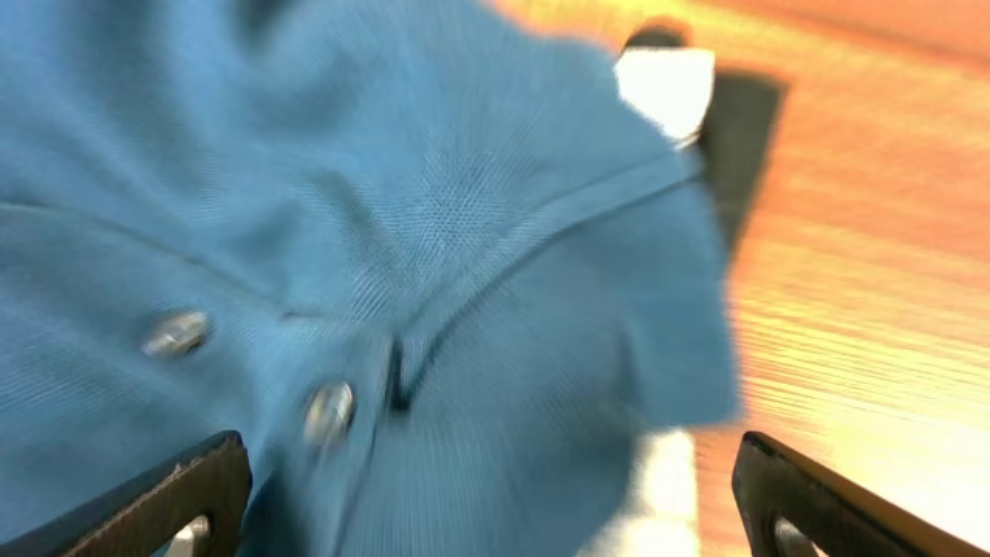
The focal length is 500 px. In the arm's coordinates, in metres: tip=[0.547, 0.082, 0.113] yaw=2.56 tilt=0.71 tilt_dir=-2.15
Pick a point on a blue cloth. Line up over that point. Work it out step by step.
Blue cloth: pixel (362, 175)
Where the gripper would land: (491, 431)
Gap right in the picture: about -0.034 m
Gap up in the picture: about 0.068 m
Picture right, in the arm's axes = (cos(yaw), sin(yaw)) = (cos(2.56), sin(2.56)) = (-0.836, 0.549)
Picture up, in the arm's axes = (-sin(yaw), cos(yaw)) = (-0.549, -0.836)
Move = gap right * picture right + gap up * picture up = -0.034 * (-0.836, 0.549) + 0.068 * (-0.549, -0.836) = (-0.009, -0.076) m
Goal = tip + move = (0.547, 0.082) + (-0.009, -0.076) = (0.538, 0.006) m
Distance to move = sqrt((-0.009)^2 + (-0.076)^2) = 0.077 m
Lined up before moving (within 0.02 m)? 0.077 >= 0.02, so no
